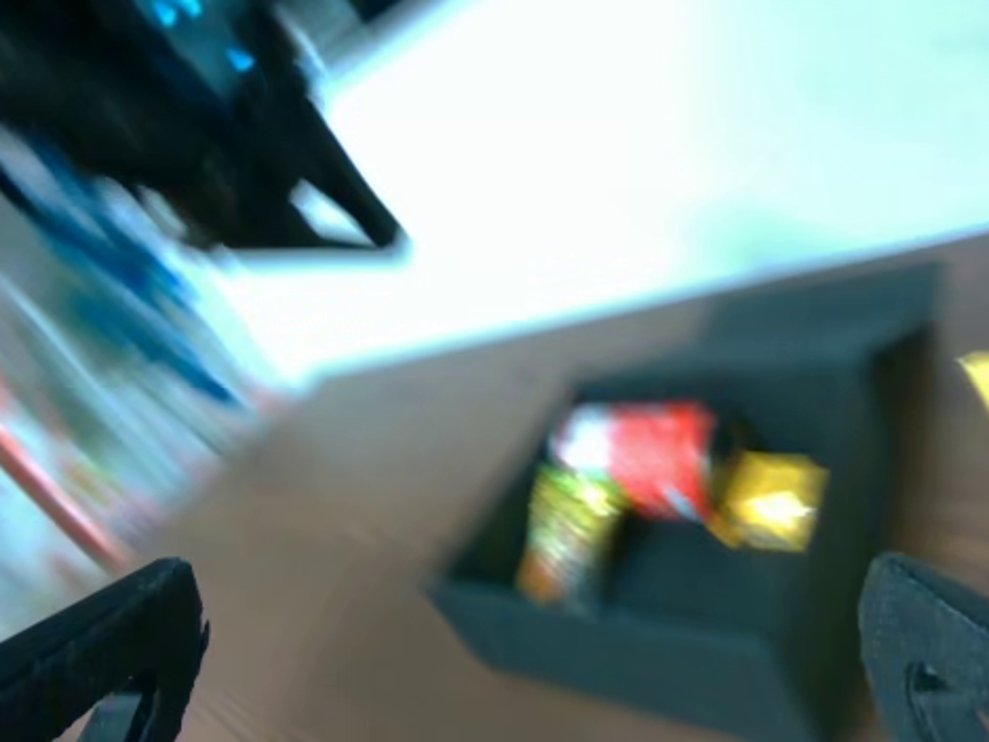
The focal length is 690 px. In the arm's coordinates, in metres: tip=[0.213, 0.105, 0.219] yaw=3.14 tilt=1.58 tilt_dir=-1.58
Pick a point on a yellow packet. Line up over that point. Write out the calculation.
Yellow packet: pixel (764, 519)
Spot straight below the gripper: below the image
Gap right in the image: about 0.036 m
Gap up in the image: about 0.230 m
Image right, in the arm's axes = (cos(yaw), sin(yaw)) = (cos(3.14), sin(3.14)) = (-1.000, 0.002)
Image up, in the arm's axes = (-sin(yaw), cos(yaw)) = (-0.002, -1.000)
Move = gap right * image right + gap up * image up = 0.036 * (-1.000, 0.002) + 0.230 * (-0.002, -1.000) = (-0.036, -0.230) m
New position = tip + move = (0.213, 0.105) + (-0.036, -0.230) = (0.177, -0.125) m
Distance to move = sqrt((-0.036)^2 + (-0.230)^2) = 0.233 m
Lined up to begin with (within 0.02 m)? 0.233 >= 0.02, so no
